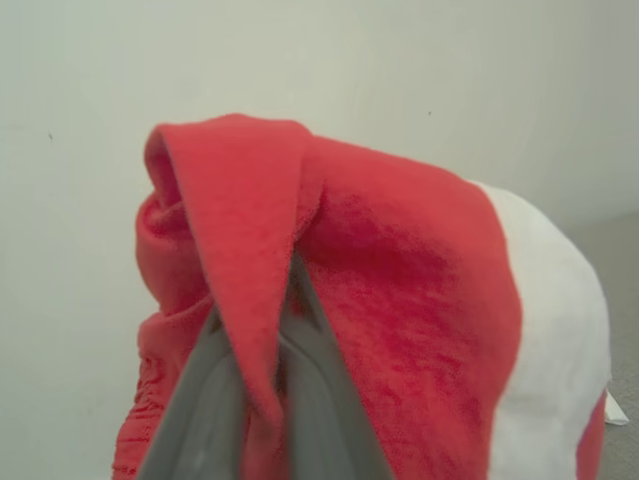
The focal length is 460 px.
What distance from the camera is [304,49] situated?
59.7 centimetres

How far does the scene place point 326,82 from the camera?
62.4cm

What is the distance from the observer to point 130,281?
59.7 cm

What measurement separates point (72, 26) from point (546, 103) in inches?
28.88

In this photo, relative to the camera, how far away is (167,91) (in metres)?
0.541

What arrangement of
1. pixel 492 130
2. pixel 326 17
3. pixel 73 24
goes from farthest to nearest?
1. pixel 492 130
2. pixel 326 17
3. pixel 73 24

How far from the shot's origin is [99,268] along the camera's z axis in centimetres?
57.5

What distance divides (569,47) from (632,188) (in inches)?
12.43

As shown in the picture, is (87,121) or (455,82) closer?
(87,121)

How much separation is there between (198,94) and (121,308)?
305 mm

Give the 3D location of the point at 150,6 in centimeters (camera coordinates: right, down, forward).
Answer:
(-19.7, -27.3, 50.2)

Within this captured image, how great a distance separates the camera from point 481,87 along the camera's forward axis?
0.728m

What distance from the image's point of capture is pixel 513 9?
700 millimetres

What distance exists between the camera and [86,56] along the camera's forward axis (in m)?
0.491

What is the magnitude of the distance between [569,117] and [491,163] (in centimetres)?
18.2

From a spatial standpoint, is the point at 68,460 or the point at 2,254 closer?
the point at 2,254

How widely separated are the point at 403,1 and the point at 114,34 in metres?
0.390

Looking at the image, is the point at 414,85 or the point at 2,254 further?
the point at 414,85

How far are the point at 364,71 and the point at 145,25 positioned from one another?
30.2 cm

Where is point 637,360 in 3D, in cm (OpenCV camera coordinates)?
(24.3, 9.2, 36.9)

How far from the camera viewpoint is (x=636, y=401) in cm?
33.0

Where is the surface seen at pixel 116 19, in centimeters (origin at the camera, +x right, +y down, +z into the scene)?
(-23.3, -25.3, 49.2)

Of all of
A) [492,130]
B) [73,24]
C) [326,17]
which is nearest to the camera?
[73,24]
